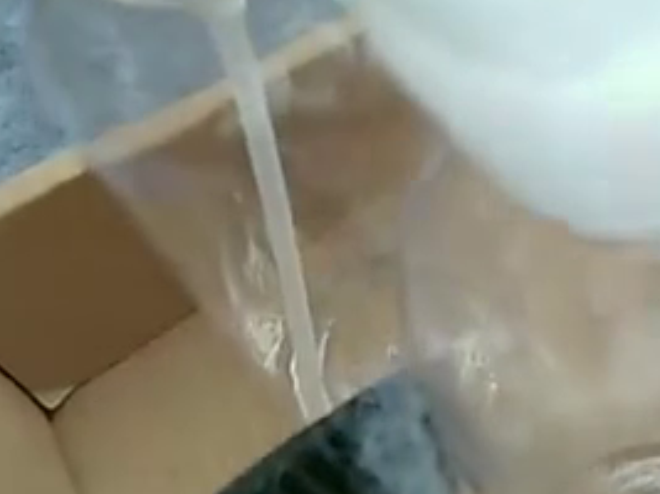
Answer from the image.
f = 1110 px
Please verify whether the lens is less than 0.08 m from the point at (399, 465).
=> no
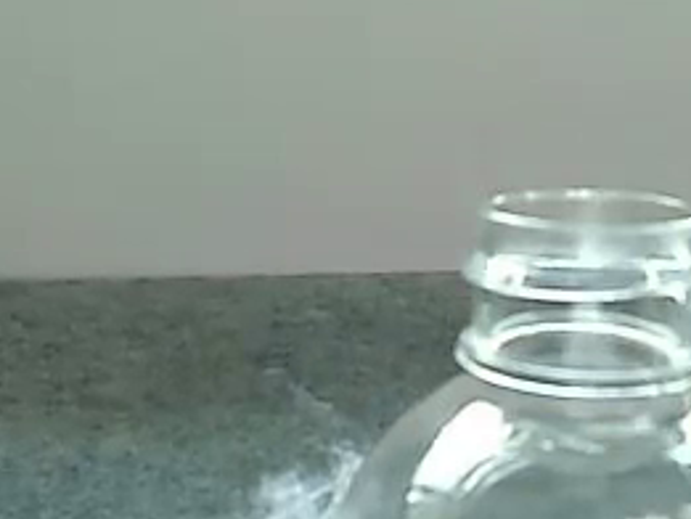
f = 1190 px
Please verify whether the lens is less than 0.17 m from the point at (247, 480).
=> no
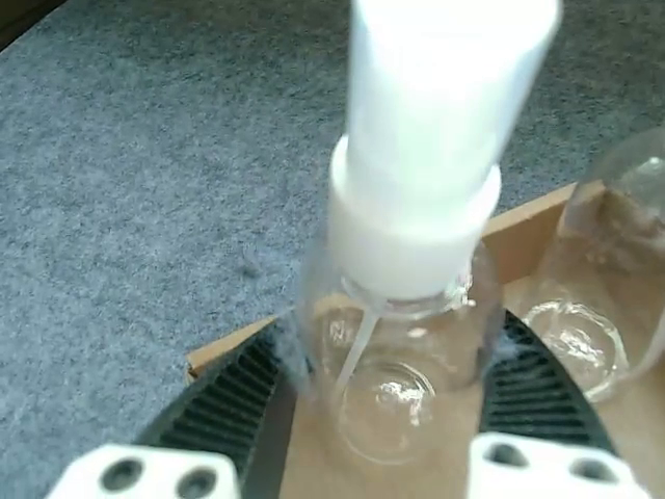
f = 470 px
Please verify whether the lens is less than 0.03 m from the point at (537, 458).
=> no
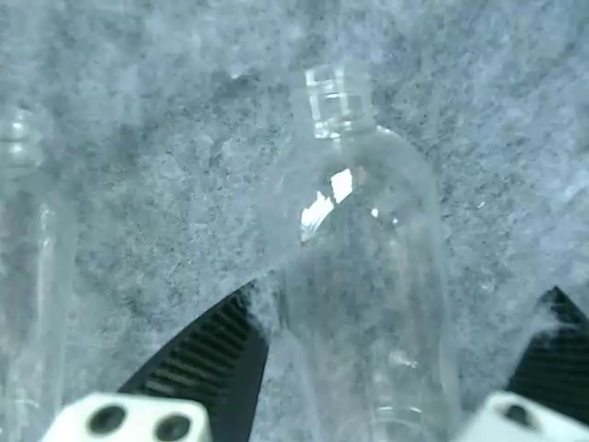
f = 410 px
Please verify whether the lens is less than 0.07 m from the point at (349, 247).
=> no
